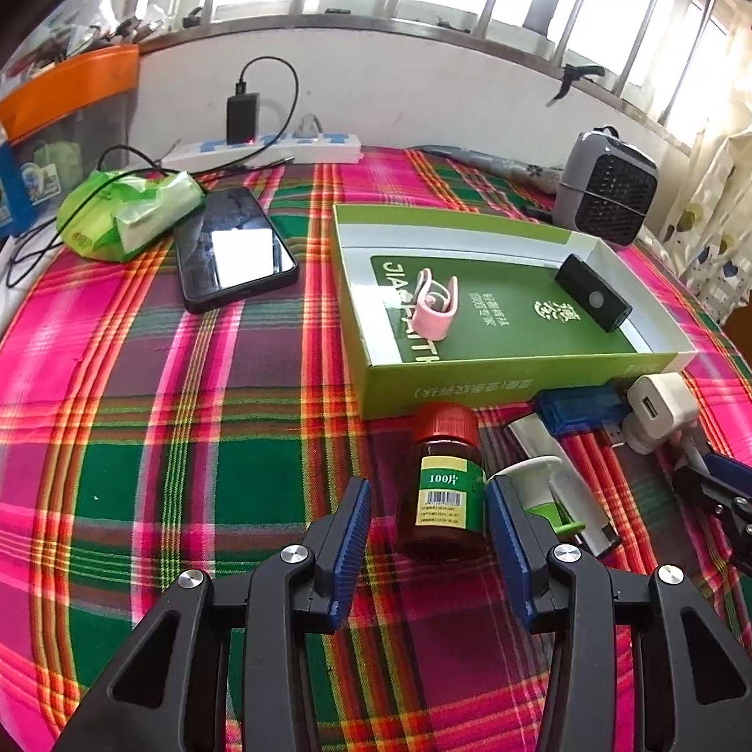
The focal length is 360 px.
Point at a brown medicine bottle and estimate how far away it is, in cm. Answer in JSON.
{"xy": [442, 507], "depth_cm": 10.6}
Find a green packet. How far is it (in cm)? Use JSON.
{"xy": [168, 202], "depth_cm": 17.8}
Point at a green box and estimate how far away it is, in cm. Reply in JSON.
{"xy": [519, 338], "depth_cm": 20.9}
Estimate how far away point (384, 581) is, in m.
0.11
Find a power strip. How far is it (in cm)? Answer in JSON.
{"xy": [329, 147], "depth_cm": 33.6}
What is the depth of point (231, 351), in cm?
15.8
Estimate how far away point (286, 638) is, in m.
0.05
